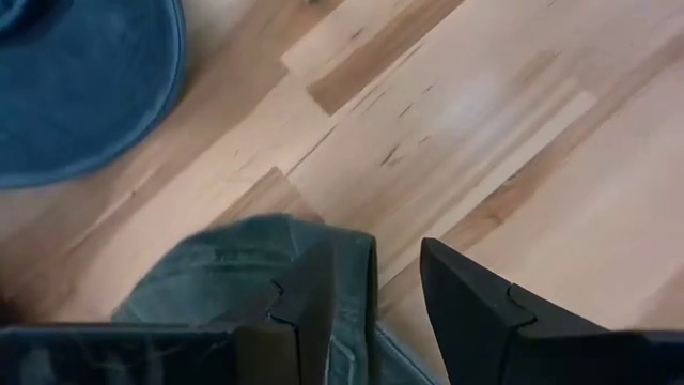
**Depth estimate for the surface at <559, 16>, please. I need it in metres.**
approx. 0.182 m

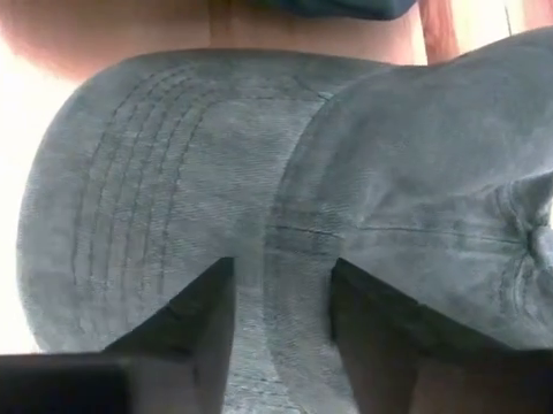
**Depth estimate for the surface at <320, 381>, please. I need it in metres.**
approx. 0.110 m

